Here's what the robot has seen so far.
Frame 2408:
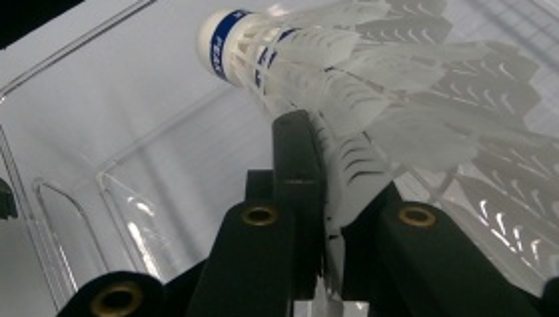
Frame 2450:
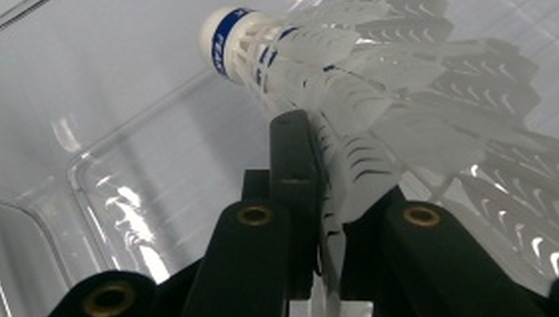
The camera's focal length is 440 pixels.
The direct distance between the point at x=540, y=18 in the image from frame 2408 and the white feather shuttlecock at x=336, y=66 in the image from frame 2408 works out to 6.7 inches.
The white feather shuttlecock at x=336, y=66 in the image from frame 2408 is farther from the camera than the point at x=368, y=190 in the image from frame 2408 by 1.4 inches.
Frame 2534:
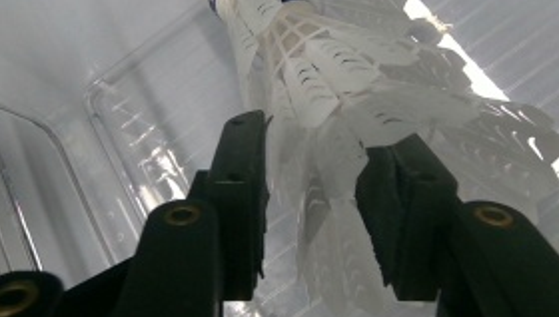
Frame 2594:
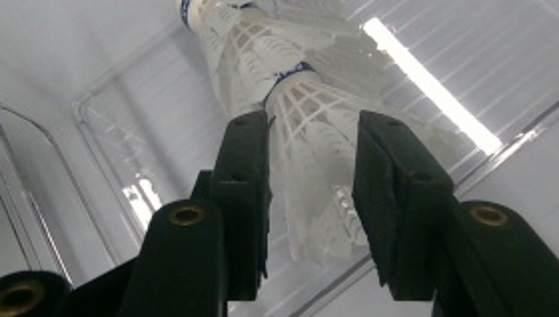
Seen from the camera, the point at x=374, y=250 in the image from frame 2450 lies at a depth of 3.1 inches.
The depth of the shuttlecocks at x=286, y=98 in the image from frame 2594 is 5.0 inches.
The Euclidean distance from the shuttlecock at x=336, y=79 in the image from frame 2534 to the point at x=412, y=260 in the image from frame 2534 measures 1.9 inches.
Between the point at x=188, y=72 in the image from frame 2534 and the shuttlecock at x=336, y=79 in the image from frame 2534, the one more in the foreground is the shuttlecock at x=336, y=79 in the image from frame 2534.
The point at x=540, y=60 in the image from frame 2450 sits 6.8 inches from the camera.
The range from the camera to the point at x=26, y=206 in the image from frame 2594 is 8.4 inches.
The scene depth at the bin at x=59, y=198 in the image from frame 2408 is 9.3 inches.
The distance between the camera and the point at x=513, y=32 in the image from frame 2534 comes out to 6.1 inches.
